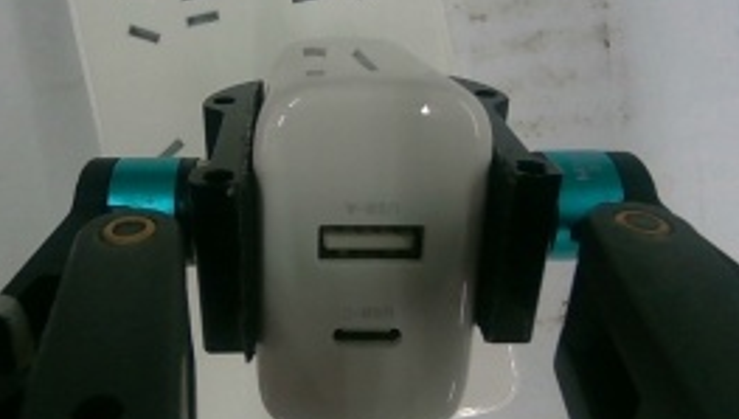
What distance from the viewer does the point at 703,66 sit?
0.180m

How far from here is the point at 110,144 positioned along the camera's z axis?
13.8 cm

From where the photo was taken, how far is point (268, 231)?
0.090m

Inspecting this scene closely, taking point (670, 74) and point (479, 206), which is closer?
point (479, 206)

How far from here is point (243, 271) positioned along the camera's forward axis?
86 mm

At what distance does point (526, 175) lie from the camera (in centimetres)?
8.6

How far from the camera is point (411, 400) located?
102 millimetres

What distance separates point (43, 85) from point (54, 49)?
1.1 cm

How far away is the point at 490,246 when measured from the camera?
93mm

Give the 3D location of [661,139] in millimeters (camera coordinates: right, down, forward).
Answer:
(81, -20, 181)

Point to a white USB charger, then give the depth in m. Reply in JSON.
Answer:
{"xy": [372, 237], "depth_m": 0.091}

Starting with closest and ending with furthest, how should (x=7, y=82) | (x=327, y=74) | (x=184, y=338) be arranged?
(x=184, y=338) → (x=327, y=74) → (x=7, y=82)

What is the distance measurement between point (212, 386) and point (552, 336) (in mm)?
96

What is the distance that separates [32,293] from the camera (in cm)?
7.3

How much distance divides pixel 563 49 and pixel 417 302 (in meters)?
0.110

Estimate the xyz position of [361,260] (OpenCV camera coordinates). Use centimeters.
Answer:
(-0.2, 0.7, 9.2)

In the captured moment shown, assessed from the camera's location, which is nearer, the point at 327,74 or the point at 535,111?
the point at 327,74

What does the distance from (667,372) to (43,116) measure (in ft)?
0.534
